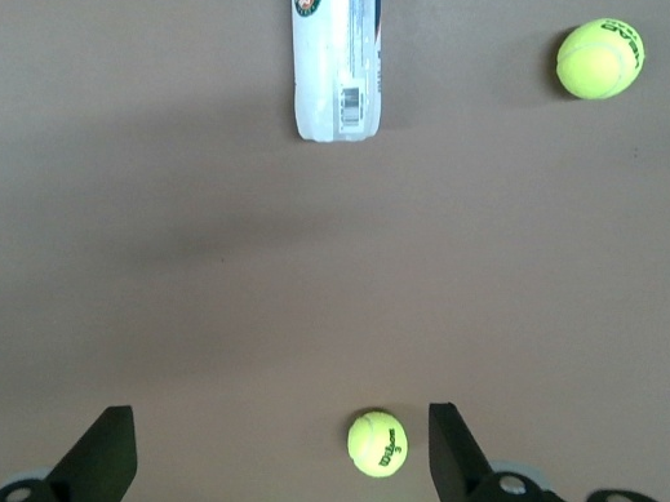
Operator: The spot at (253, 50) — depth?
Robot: 45.1 cm
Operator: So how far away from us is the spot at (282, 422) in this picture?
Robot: 61.0 cm
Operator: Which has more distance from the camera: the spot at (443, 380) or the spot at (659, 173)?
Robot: the spot at (443, 380)
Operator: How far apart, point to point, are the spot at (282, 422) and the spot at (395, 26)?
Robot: 45.9 cm
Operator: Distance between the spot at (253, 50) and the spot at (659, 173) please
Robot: 42.3 cm
